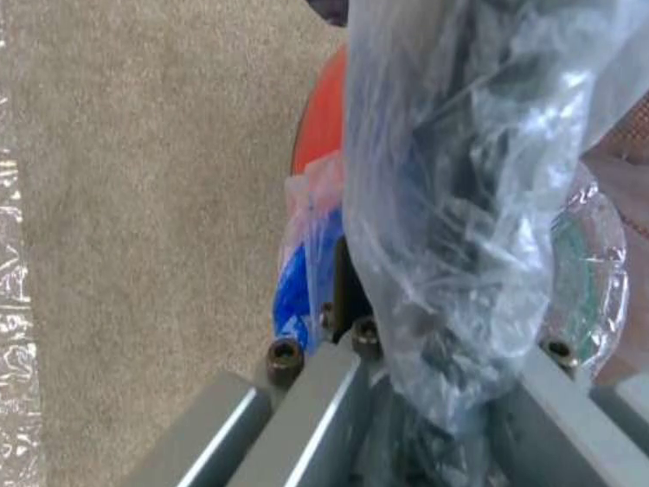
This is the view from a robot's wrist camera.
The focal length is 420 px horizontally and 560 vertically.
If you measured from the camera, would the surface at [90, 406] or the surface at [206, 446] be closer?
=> The surface at [206, 446]
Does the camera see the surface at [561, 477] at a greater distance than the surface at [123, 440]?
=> No
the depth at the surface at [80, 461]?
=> 14.3 inches
